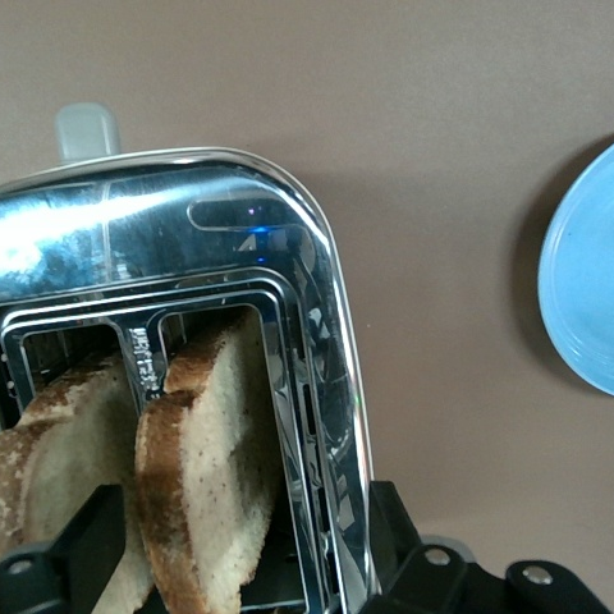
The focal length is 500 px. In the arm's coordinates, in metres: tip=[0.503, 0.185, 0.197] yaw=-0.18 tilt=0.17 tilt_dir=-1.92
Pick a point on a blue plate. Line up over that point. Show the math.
Blue plate: pixel (612, 262)
Spot straight below the gripper: (256, 443)
Gap right in the image ≈ 0.236 m
Gap up in the image ≈ 0.045 m
Image right, in the arm's axes = (cos(yaw), sin(yaw)) = (cos(-0.18), sin(-0.18)) = (0.984, -0.179)
Image up, in the arm's axes = (-sin(yaw), cos(yaw)) = (0.179, 0.984)
Move = gap right × image right + gap up × image up = 0.236 × (0.984, -0.179) + 0.045 × (0.179, 0.984) = (0.240, 0.002) m
Target = tip + move = (0.503, 0.185) + (0.240, 0.002) = (0.743, 0.187) m
Length of the move = √(0.240² + 0.002²) = 0.240 m
Already lined up (within 0.02 m)? 0.240 ≥ 0.02, so no
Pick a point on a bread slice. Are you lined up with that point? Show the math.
Bread slice: pixel (207, 453)
Spot straight below the gripper: (256, 443)
Gap right in the image ≈ -0.014 m
Gap up in the image ≈ 0.012 m (as if seen from straight overhead; perspective puts the point's pixel below the landing spot)
Image right, in the arm's axes = (cos(yaw), sin(yaw)) = (cos(-0.18), sin(-0.18)) = (0.984, -0.179)
Image up, in the arm's axes = (-sin(yaw), cos(yaw)) = (0.179, 0.984)
Move = gap right × image right + gap up × image up = -0.014 × (0.984, -0.179) + 0.012 × (0.179, 0.984) = (-0.012, 0.014) m
Target = tip + move = (0.503, 0.185) + (-0.012, 0.014) = (0.491, 0.199) m
Length of the move = √((-0.012)² + 0.014²) = 0.018 m
Lined up (within 0.02 m)? 0.018 < 0.02, so yes
